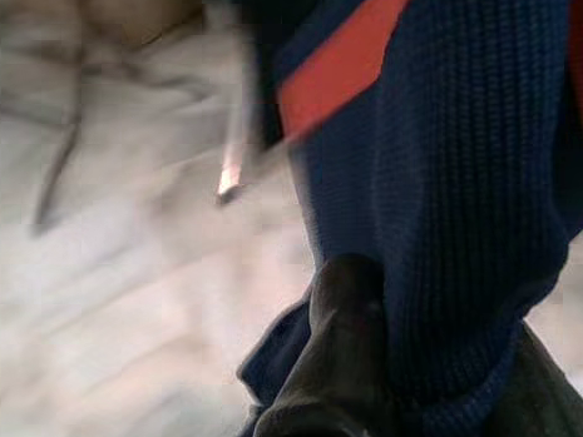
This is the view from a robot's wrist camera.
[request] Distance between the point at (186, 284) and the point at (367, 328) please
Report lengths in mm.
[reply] 862 mm.
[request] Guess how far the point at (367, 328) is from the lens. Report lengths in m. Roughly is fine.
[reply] 0.06 m.
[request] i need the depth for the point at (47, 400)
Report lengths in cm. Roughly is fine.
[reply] 79 cm.
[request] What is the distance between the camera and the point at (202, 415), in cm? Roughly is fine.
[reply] 76 cm.
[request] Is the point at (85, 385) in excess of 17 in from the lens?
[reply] Yes.
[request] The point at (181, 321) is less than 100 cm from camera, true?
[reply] Yes.
